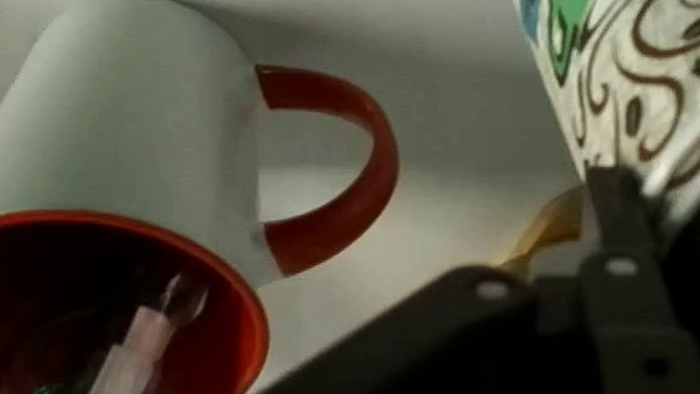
Input: Please report how much more distance separates the camera from the spot at pixel x=160, y=354 than from the spot at pixel x=103, y=205.
Options: 3.1 inches | 1.8 inches
Output: 1.8 inches
